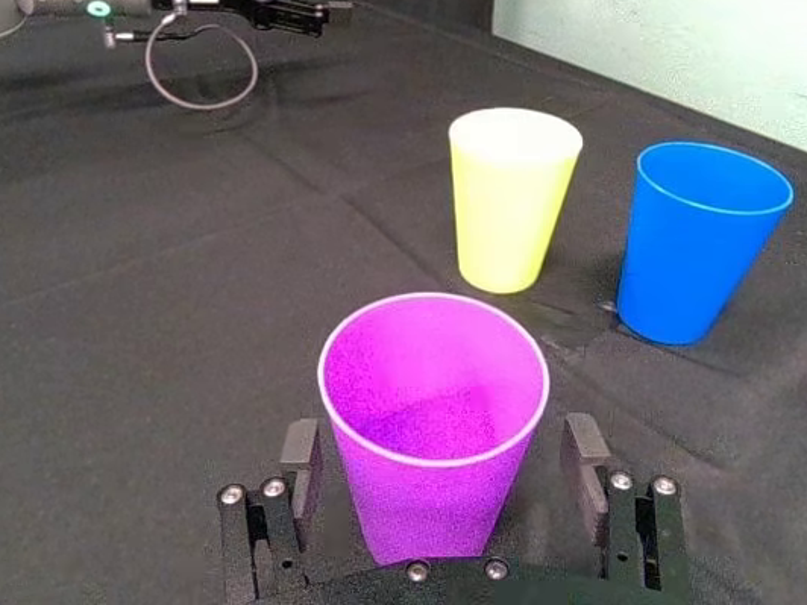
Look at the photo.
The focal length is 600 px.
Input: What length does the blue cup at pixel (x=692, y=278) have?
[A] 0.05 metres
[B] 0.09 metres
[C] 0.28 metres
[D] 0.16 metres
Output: B
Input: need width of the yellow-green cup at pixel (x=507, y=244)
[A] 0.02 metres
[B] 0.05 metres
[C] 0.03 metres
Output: B
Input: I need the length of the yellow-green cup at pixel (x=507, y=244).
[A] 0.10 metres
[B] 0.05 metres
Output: A
